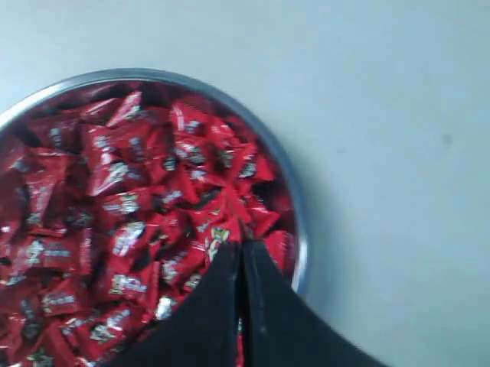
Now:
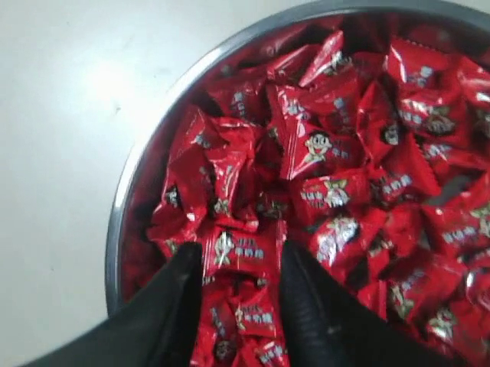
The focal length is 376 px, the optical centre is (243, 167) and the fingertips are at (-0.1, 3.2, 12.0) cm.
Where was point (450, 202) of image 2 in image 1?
[204, 206]
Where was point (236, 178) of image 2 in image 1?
[49, 196]
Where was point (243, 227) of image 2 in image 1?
[53, 234]
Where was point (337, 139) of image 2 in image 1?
[132, 166]
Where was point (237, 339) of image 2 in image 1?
[44, 321]
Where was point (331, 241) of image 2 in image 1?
[125, 239]
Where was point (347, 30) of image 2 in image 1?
[144, 91]
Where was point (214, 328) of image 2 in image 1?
[23, 315]
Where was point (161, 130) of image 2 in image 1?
out of view
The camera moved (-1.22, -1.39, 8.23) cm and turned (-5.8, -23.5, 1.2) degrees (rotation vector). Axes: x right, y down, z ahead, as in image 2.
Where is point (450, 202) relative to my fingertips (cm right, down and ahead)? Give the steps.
Same point in image 1: (204, 206)
Lens distortion: small
With the camera's turn undone = (204, 206) rotated by (5.8, 23.5, -1.2) degrees = (362, 167)
Disparity in x = 362 - 450 = -88 px
Pixels from centre = 362 - 243 = 119 px
Depth = (focal length × move right - pixels from centre × move ahead) / disparity = (376 × (-1.22) - 119 × 8.23) / (-88) = (-458.72 - 979.37) / (-88) = -1438.09 / (-88) = 16.3 cm
Right of the camera = (x - centre x) × depth / focal length = (450 - 243) × 16.3 / 376 = 9.0 cm
Down from the camera = (y - centre y) × depth / focal length = (202 - 167) × 16.3 / 376 = 1.5 cm
From the fingertips = (right, down, depth) - fingertips = (9.0, 1.5, 16.3) - (-0.1, 3.2, 12.0) = (9.1, -1.7, 4.3) cm
Between the fingers? no
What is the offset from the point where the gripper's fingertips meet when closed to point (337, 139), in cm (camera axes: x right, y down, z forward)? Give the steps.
Same point in image 1: (132, 166)
Lens distortion: small
With the camera's turn undone = (132, 166) rotated by (5.8, 23.5, -1.2) degrees = (289, 129)
Disparity in x = 289 - 337 = -48 px
Pixels from centre = 289 - 243 = 46 px
Depth = (focal length × move right - pixels from centre × move ahead) / disparity = (376 × (-1.22) - 46 × 8.23) / (-48) = (-458.72 - 378.58) / (-48) = -837.3 / (-48) = 17.4 cm
Right of the camera = (x - centre x) × depth / focal length = (337 - 243) × 17.4 / 376 = 4.3 cm
Down from the camera = (y - centre y) × depth / focal length = (139 - 167) × 17.4 / 376 = -1.3 cm
From the fingertips = (right, down, depth) - fingertips = (4.3, -1.3, 17.4) - (-0.1, 3.2, 12.0) = (4.4, -4.5, 5.4) cm
Between the fingers? no
